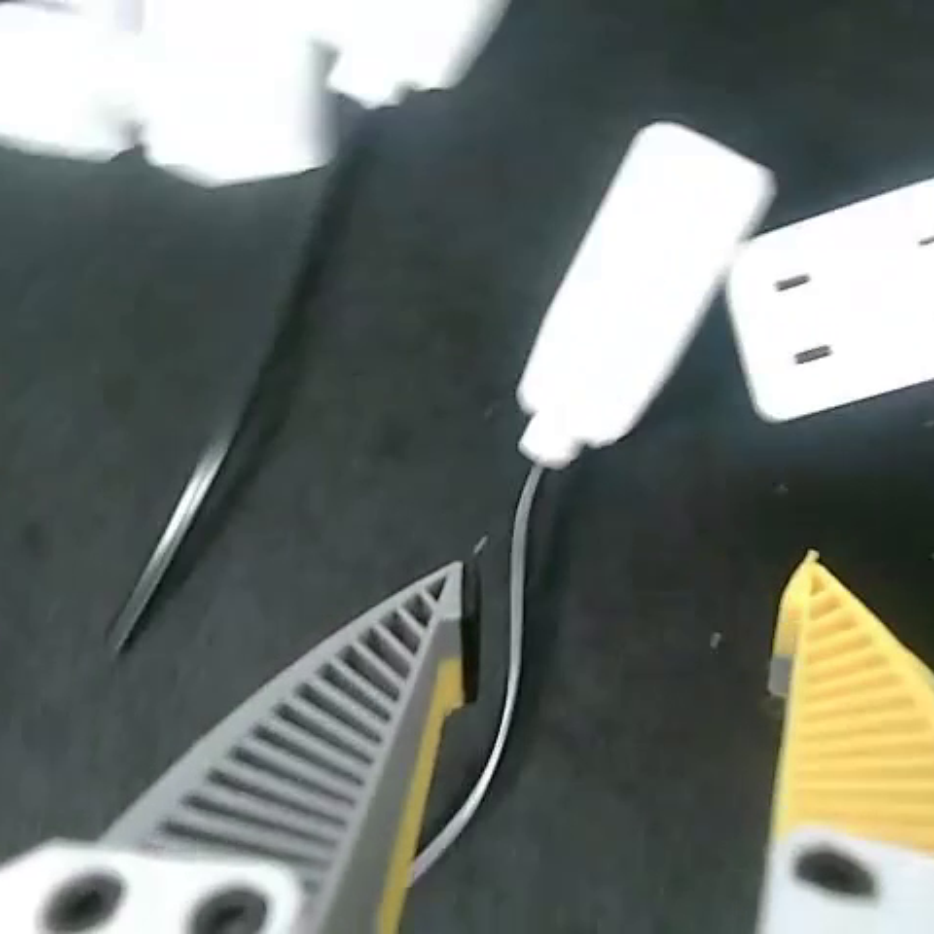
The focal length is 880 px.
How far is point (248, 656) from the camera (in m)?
0.187
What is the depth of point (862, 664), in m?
0.107
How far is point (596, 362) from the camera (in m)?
0.145
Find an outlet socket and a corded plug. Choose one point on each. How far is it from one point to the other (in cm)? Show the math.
Outlet socket: at (911, 288), depth ~ 13.6 cm
Corded plug: at (646, 261), depth ~ 14.1 cm
Offset across the image ~ 4.0 cm
Depth offset = 14.1 - 13.6 = 0.5 cm
Distance = sqrt(offset across the image**2 + depth offset**2) = sqrt(4.0**2 + 0.5**2) = 4.0 cm
